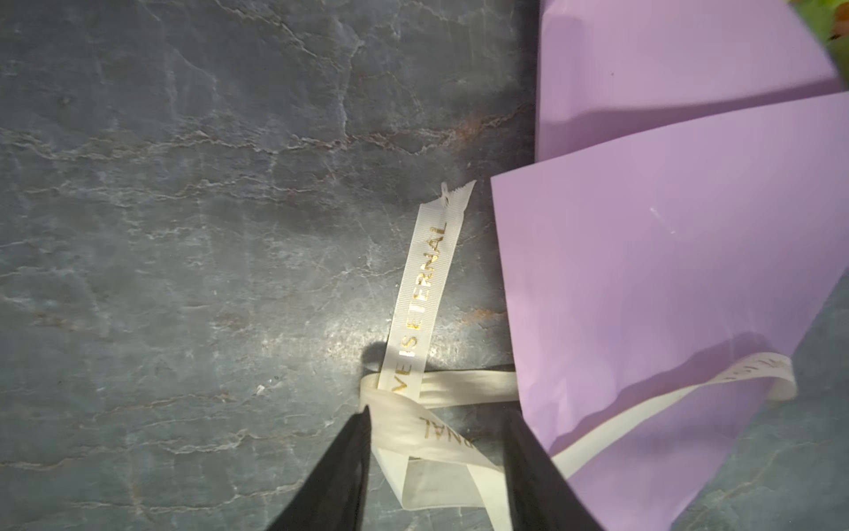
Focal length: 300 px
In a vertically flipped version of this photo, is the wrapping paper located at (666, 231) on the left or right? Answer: Right
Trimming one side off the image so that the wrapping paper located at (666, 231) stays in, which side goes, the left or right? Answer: Left
